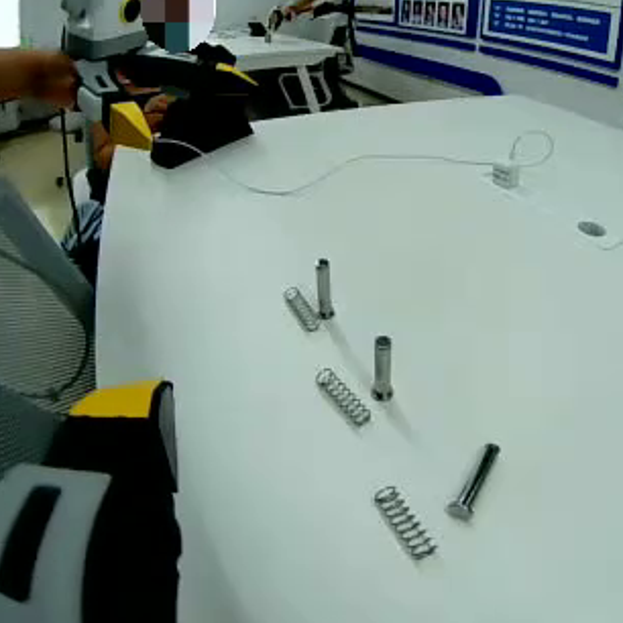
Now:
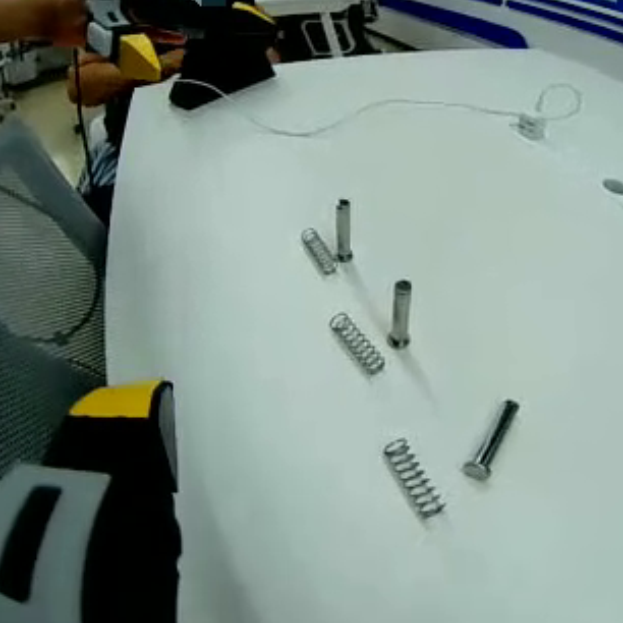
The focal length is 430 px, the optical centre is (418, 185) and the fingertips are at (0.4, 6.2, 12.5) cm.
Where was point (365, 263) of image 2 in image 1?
[346, 320]
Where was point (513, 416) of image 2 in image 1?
[494, 458]
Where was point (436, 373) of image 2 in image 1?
[419, 421]
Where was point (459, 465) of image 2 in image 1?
[443, 506]
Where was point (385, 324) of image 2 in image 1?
[369, 378]
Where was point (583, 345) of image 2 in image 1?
[561, 385]
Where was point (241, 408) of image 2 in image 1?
[234, 461]
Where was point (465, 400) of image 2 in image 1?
[448, 445]
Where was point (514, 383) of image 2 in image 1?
[494, 427]
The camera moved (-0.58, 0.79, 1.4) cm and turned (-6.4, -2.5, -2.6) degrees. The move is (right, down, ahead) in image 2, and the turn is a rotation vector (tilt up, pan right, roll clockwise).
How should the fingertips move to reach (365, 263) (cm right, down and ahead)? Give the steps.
Same point in image 1: (346, 320)
Lens distortion: small
With the camera's turn undone = (346, 320) rotated by (6.4, 2.5, 2.6) degrees = (362, 265)
Shift in x = 362 - 365 = -3 px, too small to triangulate
Depth by eye: about 37.1 cm
Right of the camera: about -4.7 cm
Down from the camera: about 6.9 cm
Offset = (right, down, depth) - fingertips = (-4.7, 6.9, 37.1) - (0.4, 6.2, 12.5) = (-5.1, 0.7, 24.6) cm
Would the fingertips close on that exact spot? no
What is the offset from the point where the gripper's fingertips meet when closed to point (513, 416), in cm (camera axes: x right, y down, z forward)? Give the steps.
Same point in image 1: (494, 458)
Lens distortion: too large to triangulate
Depth by eye: about 24.4 cm
Right of the camera: about 6.1 cm
Down from the camera: about 14.9 cm
Offset = (right, down, depth) - fingertips = (6.1, 14.9, 24.4) - (0.4, 6.2, 12.5) = (5.7, 8.7, 11.9) cm
Would the fingertips close on that exact spot? no
